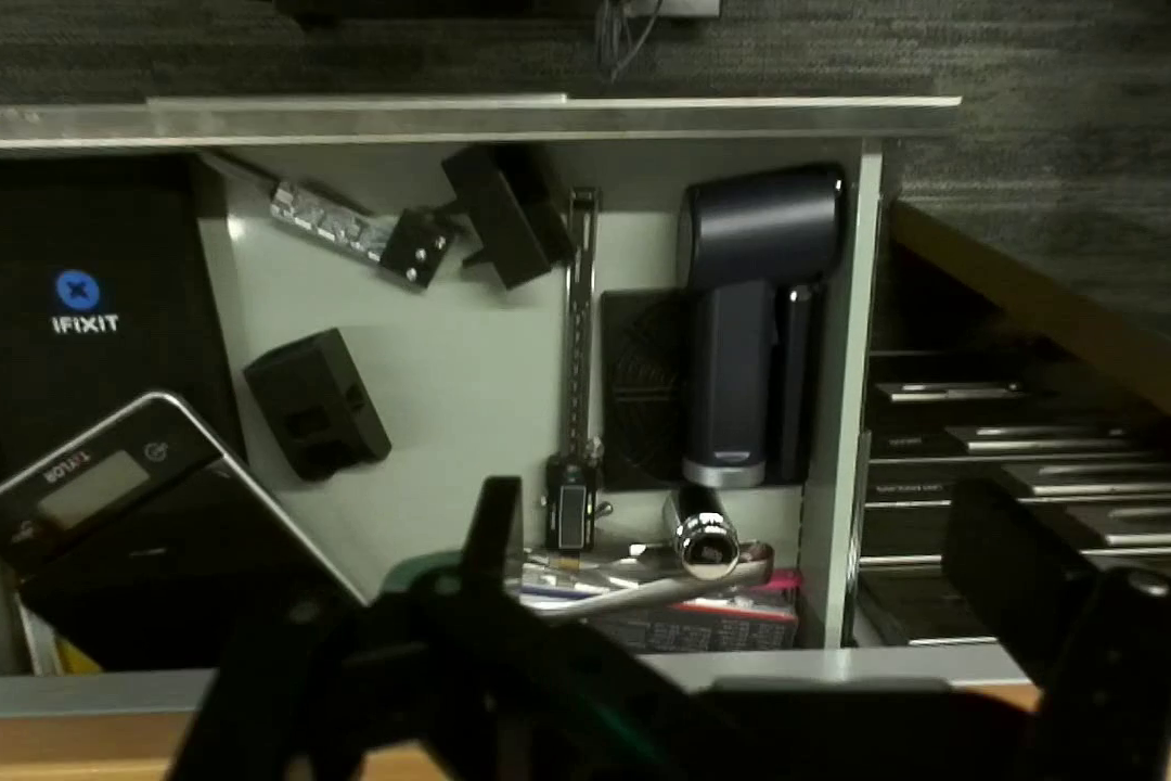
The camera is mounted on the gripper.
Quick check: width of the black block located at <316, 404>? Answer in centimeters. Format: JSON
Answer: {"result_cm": 5.5}
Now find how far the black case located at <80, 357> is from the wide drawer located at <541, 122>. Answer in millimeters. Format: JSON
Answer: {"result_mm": 284}
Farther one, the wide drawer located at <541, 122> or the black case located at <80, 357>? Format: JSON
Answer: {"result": "black case"}
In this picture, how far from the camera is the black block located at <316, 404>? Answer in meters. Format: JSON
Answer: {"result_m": 0.432}
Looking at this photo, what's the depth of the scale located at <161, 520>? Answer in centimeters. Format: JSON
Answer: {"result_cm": 45.5}
